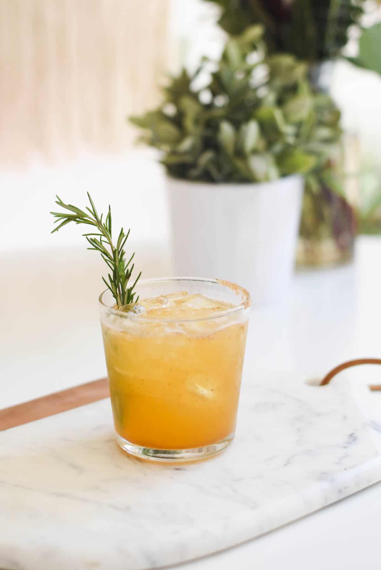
### Depth reading at the green plant at pixel (x=243, y=118), in mm? Tell me briefly.
942 mm or so.

### Tell me the distance between the camera and the rosemary sprig garnish at pixel (x=104, y=248). I need it in mm. Answer in a sentence.
The camera is 659 mm from the rosemary sprig garnish at pixel (x=104, y=248).

### Say the depth of the sugared glass rim at pixel (x=201, y=279). I need it in mm. Answer in a sentence.
It's about 700 mm away.

